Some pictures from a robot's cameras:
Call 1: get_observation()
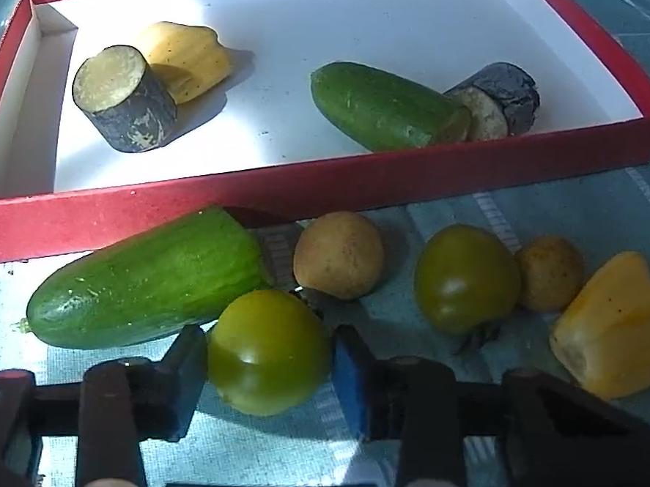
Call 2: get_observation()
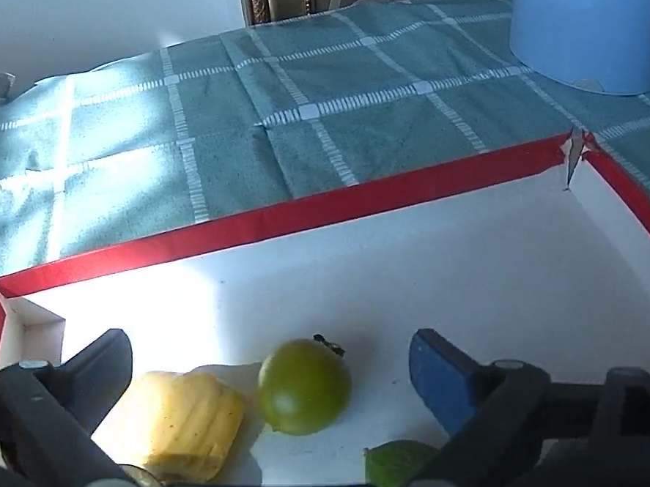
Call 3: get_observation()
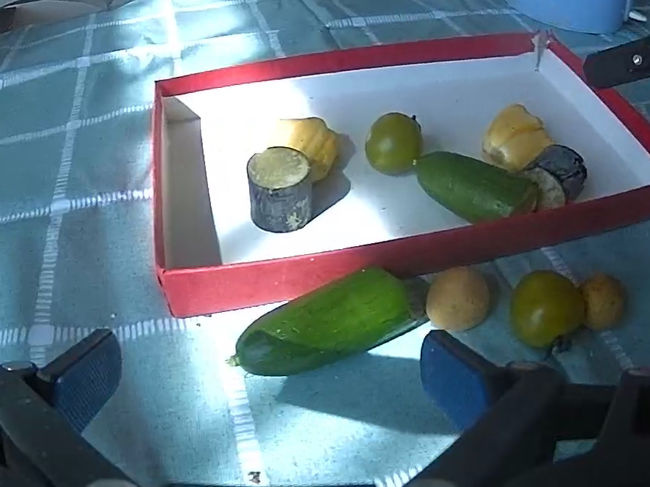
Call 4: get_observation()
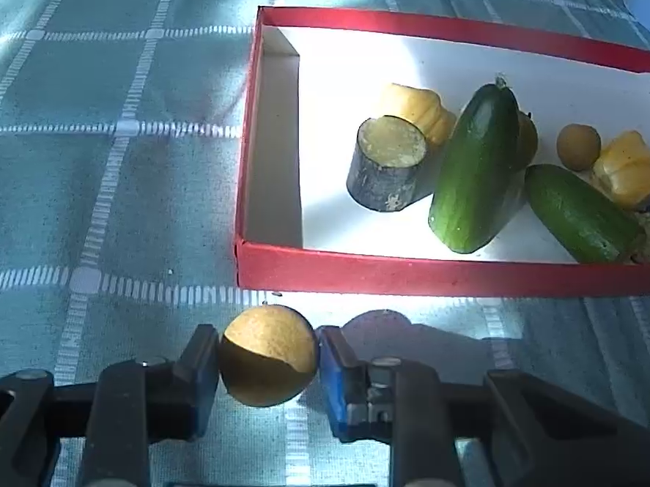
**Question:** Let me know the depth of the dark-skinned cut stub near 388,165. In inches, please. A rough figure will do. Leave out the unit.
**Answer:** 9

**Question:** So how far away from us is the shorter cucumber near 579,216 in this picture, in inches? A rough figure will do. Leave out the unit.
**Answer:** 9

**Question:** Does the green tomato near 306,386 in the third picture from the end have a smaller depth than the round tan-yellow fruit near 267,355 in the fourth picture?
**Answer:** No.

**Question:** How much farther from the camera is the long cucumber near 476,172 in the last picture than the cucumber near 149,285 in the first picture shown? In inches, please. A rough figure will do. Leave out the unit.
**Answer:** 3

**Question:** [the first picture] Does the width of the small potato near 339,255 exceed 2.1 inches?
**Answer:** No.

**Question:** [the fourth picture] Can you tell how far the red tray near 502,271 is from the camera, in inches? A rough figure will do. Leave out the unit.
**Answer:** 8

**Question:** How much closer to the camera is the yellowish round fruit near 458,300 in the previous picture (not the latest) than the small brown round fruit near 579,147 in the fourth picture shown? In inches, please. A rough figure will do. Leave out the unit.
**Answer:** 2

